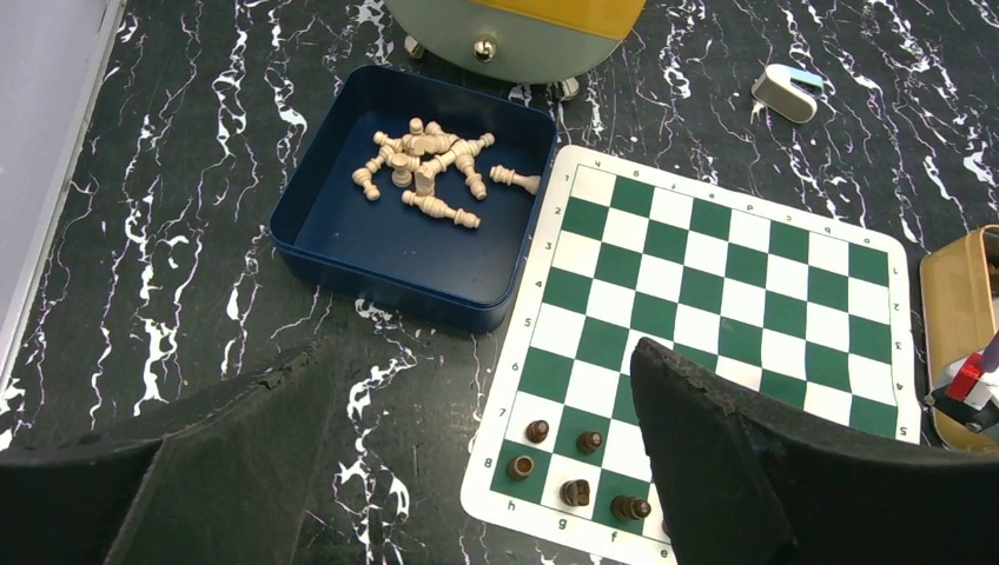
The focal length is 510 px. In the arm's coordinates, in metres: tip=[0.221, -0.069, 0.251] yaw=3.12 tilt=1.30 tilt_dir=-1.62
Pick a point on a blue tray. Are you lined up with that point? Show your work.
Blue tray: pixel (341, 236)
Spot straight below the gripper: (456, 446)
Gap right in the picture ≈ -0.102 m
Gap up in the picture ≈ 0.167 m
Picture right, in the arm's axes = (cos(yaw), sin(yaw)) = (cos(3.12), sin(3.12)) = (-1.000, 0.022)
Picture up, in the arm's axes = (-sin(yaw), cos(yaw)) = (-0.022, -1.000)
Move = gap right × picture right + gap up × picture up = -0.102 × (-1.000, 0.022) + 0.167 × (-0.022, -1.000) = (0.098, -0.169) m
Goal = tip + move = (0.221, -0.069) + (0.098, -0.169) = (0.319, -0.238) m
Length of the move = √(0.098² + (-0.169)²) = 0.195 m
Lined up (within 0.02 m)? 0.195 ≥ 0.02, so no
